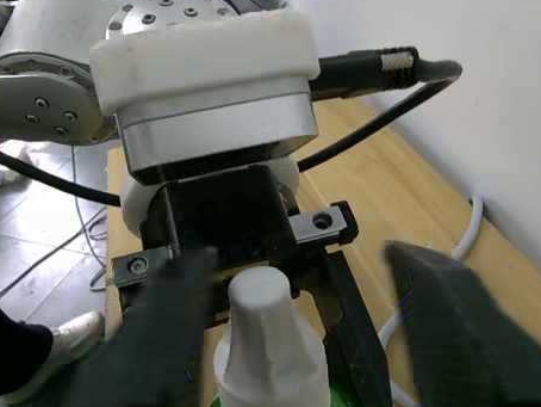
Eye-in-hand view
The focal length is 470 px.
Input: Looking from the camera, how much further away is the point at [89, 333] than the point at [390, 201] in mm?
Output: 696
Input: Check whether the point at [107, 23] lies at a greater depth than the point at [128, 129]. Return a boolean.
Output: true
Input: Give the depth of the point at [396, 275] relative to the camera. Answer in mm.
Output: 93
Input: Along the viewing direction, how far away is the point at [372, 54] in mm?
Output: 136
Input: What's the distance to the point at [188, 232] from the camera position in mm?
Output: 127
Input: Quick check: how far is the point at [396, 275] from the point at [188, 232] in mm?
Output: 59
